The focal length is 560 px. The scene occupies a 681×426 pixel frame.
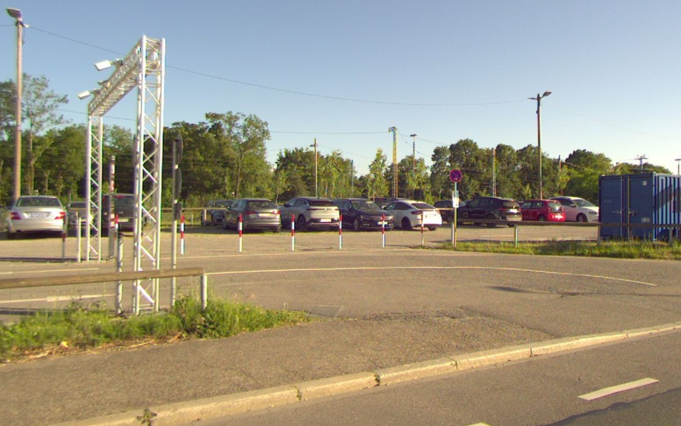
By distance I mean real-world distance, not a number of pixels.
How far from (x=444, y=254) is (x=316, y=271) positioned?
14.4 feet

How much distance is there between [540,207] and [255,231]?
17971mm

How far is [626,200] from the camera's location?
18636 millimetres

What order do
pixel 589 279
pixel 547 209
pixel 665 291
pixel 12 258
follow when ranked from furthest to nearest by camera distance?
pixel 547 209
pixel 12 258
pixel 589 279
pixel 665 291

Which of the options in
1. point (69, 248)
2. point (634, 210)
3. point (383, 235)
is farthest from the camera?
point (383, 235)

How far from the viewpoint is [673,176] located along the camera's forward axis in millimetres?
18403

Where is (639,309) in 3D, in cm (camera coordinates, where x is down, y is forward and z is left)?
(143, 831, -461)

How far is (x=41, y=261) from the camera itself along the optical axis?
1268cm

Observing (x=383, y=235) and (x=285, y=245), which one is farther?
(x=383, y=235)

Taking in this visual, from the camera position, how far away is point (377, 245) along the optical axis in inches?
668

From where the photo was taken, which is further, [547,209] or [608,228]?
[547,209]

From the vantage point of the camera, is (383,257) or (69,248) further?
(69,248)

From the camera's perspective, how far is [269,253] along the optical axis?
14.7m

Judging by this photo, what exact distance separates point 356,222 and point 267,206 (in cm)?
424

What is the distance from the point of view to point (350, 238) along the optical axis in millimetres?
19347

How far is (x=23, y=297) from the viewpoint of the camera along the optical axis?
8464 millimetres

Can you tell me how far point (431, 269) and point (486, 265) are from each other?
5.12 ft

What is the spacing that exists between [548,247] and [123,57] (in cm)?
1308

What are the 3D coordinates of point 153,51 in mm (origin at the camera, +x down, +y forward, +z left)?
(-2066, 7603, 2477)

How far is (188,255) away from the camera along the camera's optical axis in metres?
13.9

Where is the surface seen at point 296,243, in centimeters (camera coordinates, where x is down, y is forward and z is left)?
(89, 1722, 132)

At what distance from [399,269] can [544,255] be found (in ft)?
16.3

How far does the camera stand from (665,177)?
18.2m
